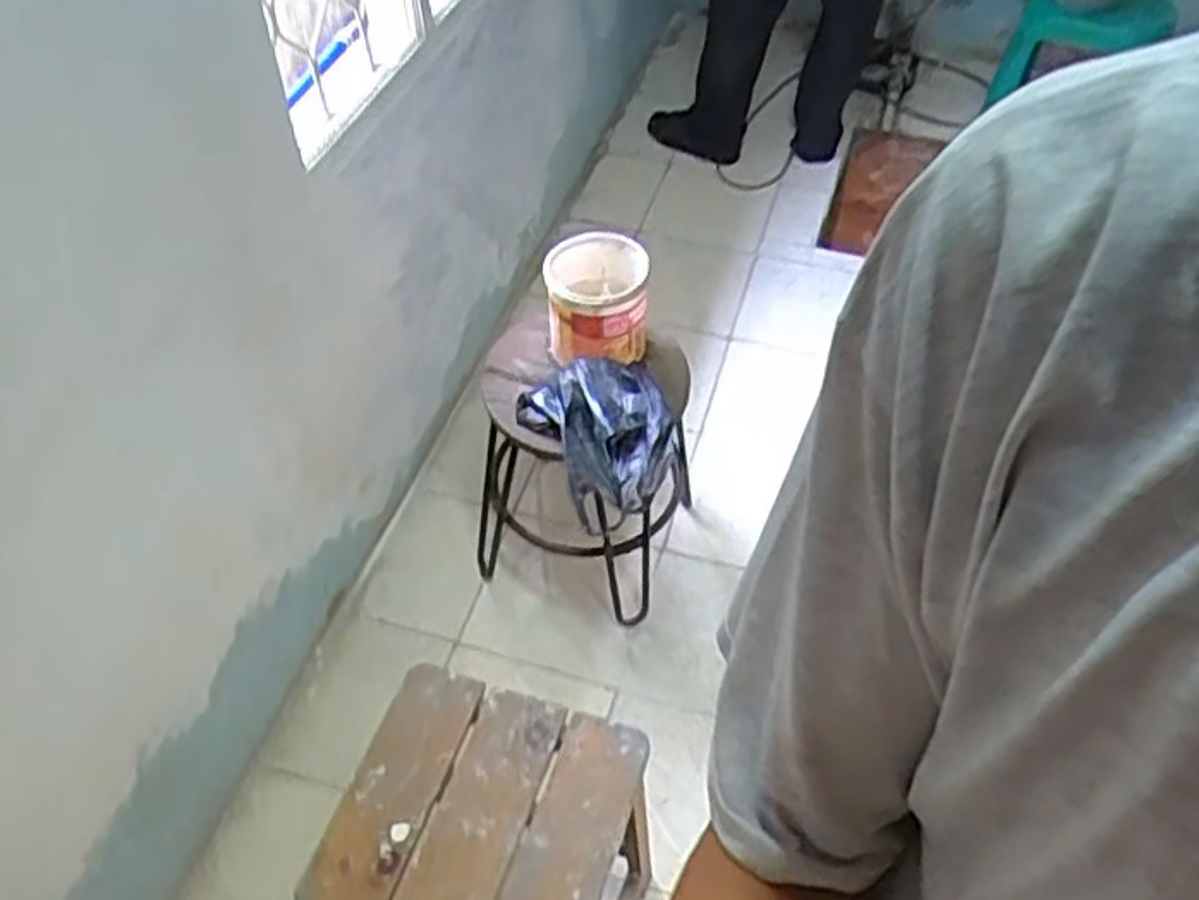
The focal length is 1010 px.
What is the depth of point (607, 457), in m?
1.43
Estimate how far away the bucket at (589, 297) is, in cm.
159.4
